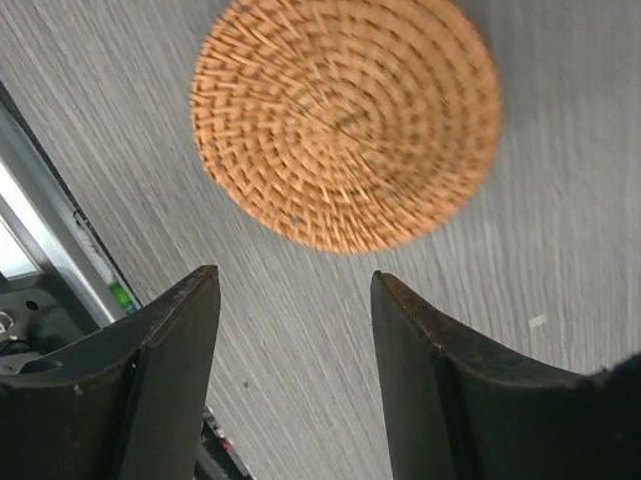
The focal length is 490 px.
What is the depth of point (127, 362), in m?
0.08
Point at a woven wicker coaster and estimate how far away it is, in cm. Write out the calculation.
Position in the image: (345, 95)
Edge pixels: (229, 5), (461, 203)
Span in pixels = sqrt((461 - 229)^2 + (203 - 5)^2) = 305 px
True span ≈ 9.7 cm
Distance = focal length * true span / span in pixels = 490 * 9.7 / 305 = 15.6 cm
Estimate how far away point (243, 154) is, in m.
0.17
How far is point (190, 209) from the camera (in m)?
0.19
